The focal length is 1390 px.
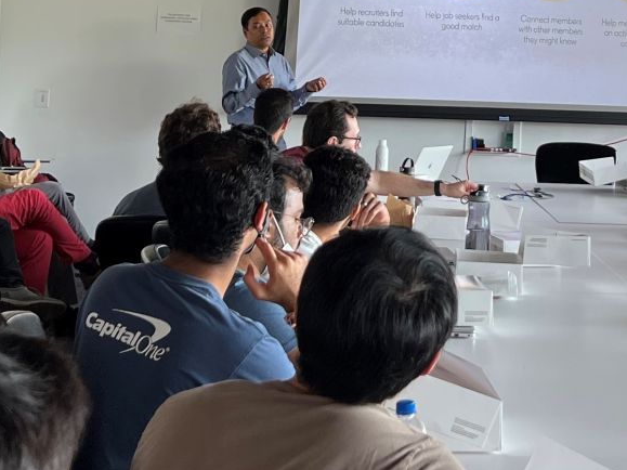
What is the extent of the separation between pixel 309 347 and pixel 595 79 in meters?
8.05

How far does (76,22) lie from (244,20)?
1.35m

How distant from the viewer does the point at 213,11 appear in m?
9.51

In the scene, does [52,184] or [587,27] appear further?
[587,27]

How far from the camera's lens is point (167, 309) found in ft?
7.55

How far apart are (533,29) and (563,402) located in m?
7.01

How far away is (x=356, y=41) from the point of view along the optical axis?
932 cm

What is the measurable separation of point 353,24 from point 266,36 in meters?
0.84

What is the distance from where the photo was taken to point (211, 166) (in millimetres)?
2525

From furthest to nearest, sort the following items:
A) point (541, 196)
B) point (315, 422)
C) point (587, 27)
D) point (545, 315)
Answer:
point (587, 27), point (541, 196), point (545, 315), point (315, 422)

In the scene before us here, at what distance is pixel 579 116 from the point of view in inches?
368

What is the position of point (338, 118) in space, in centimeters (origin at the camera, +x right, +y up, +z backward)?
(11, 48, -576)

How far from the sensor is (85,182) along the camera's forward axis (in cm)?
967

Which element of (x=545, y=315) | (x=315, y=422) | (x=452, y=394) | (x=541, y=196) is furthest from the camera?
(x=541, y=196)

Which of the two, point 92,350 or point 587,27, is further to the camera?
point 587,27

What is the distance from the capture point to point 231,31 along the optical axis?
31.2ft

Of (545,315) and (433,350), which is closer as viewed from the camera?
(433,350)

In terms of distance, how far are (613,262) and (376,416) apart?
3.28 meters

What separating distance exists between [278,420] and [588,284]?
273 cm

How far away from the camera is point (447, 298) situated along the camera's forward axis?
5.56ft

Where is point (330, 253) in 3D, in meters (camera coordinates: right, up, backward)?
(0.02, -0.02, -1.73)

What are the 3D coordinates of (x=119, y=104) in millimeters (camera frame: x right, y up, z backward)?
(-1284, 874, -9613)

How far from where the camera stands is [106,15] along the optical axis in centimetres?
957
